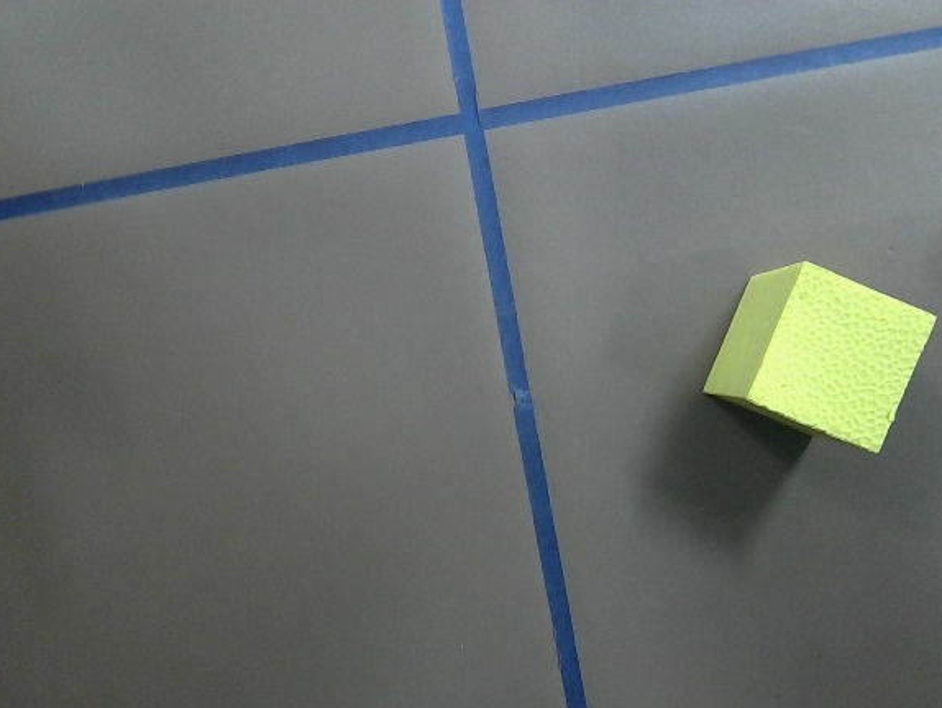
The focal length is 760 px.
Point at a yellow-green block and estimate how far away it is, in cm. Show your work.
Pixel: (821, 352)
Opposite edges: (733, 317), (904, 389)
Size in the image = sqrt((904 - 733)**2 + (389 - 317)**2) = 186 px
Physical size ~ 8.1 cm
Distance from the camera = focal length * physical size / size in the image = 760 * 8.1 / 186 = 33.1 cm
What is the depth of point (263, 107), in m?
0.365
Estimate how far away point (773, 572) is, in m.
0.376
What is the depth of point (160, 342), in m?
0.369
